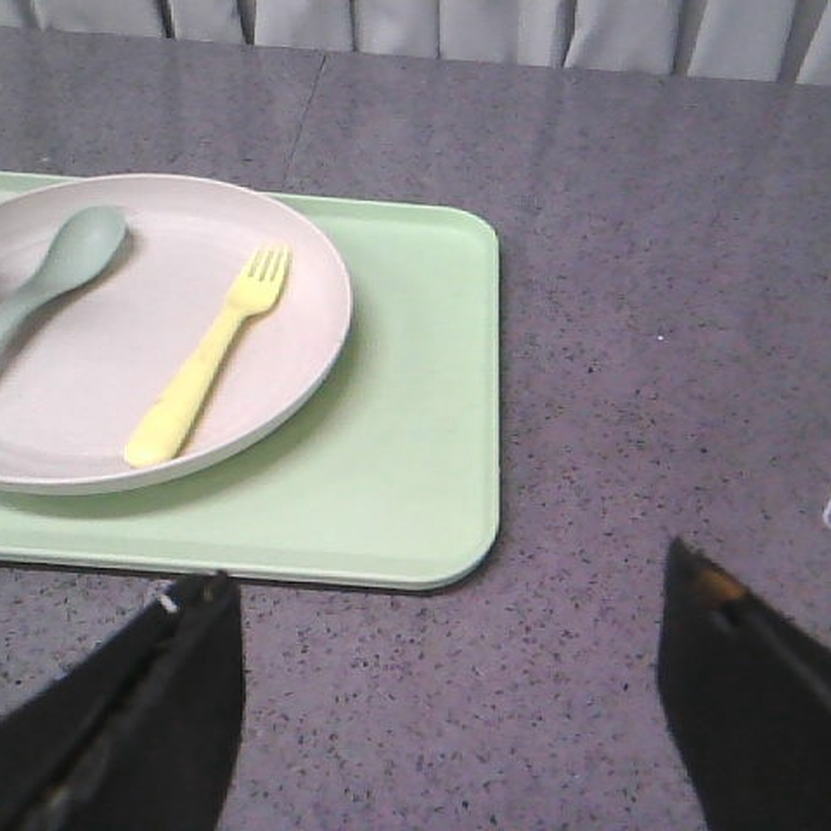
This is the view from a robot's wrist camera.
the light-green tray at (374, 492) separation from fingertips:
25.4cm
end effector lateral offset to the fork at (167, 423):
left by 12.3cm
sideways move to the grey-green spoon at (85, 243):
left by 18.9cm
viewer distance to the fork at (167, 423):
38.5cm
